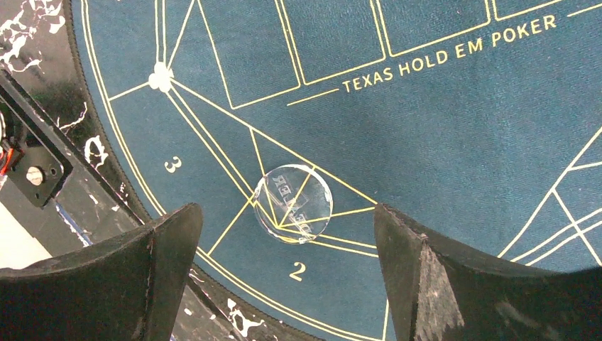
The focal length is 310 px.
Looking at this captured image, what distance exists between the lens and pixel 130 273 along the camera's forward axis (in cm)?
8.6

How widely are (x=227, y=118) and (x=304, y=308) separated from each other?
17.4 cm

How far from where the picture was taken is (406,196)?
8.78 inches

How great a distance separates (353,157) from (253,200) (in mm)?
91

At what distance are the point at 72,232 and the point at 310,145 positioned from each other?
28.6 cm

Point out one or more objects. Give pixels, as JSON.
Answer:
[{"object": "clear dealer button", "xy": [292, 204]}]

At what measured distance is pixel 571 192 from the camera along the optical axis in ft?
0.639

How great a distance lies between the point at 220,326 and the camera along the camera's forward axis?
30.6cm

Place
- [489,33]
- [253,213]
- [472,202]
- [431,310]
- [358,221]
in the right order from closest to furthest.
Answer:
[431,310] < [489,33] < [472,202] < [358,221] < [253,213]

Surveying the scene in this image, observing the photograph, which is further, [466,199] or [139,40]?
[139,40]

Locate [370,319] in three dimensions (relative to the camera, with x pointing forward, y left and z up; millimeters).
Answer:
(251, -56, -119)

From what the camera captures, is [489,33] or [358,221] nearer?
[489,33]

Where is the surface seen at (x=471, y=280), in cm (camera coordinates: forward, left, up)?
(6.6, -3.6, -2.3)

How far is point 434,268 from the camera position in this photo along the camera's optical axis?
83mm

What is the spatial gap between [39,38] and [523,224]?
438mm

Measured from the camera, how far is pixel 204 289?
298 mm

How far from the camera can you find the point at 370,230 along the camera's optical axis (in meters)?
0.236

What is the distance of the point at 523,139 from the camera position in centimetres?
19.5
